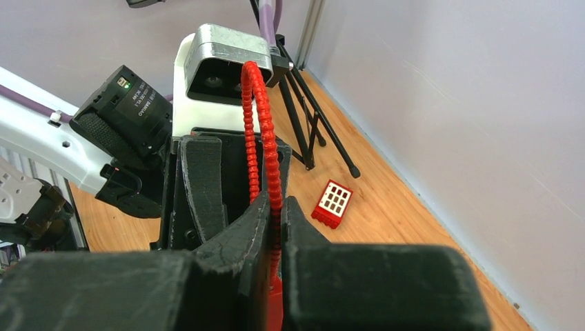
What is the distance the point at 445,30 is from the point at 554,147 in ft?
0.964

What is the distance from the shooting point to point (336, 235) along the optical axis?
658mm

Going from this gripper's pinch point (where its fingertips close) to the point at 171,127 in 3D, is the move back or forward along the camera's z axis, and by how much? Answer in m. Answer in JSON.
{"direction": "forward", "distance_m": 0.084}

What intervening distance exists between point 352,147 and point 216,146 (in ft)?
2.261

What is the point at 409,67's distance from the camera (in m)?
0.690

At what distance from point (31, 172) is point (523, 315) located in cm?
106.8

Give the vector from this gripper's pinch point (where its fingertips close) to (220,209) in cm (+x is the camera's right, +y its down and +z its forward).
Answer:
(-3.2, 0.7, 1.4)

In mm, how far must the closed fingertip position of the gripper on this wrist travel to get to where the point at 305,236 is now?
60

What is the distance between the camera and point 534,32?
18.95 inches

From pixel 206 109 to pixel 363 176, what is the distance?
645mm

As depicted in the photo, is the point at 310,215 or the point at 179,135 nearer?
the point at 179,135

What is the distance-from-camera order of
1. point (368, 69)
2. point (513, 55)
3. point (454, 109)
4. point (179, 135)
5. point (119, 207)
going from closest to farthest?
point (179, 135), point (119, 207), point (513, 55), point (454, 109), point (368, 69)

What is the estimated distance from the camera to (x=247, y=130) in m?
0.165

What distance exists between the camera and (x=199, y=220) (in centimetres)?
15.5

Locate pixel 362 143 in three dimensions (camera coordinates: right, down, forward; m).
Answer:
(0.207, -0.059, 0.840)

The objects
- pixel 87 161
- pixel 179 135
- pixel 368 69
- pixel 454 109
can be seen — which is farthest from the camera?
pixel 368 69

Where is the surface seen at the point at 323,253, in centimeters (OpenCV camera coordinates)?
(0.4, 1.0, 3.4)

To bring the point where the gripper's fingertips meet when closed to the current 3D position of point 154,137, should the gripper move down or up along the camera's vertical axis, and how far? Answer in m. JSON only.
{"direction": "up", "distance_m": 0.038}

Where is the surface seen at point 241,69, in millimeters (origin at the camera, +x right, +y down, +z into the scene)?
(-24, -46, 146)

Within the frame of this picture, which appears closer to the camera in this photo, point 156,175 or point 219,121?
point 219,121

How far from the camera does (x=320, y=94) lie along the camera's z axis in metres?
0.926

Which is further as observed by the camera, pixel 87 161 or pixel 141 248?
pixel 141 248

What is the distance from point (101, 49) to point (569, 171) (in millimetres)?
935

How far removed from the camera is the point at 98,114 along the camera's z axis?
20.6 cm

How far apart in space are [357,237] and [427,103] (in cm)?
34.8

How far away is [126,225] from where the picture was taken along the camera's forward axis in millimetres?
578

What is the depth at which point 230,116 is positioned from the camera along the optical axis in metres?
0.183
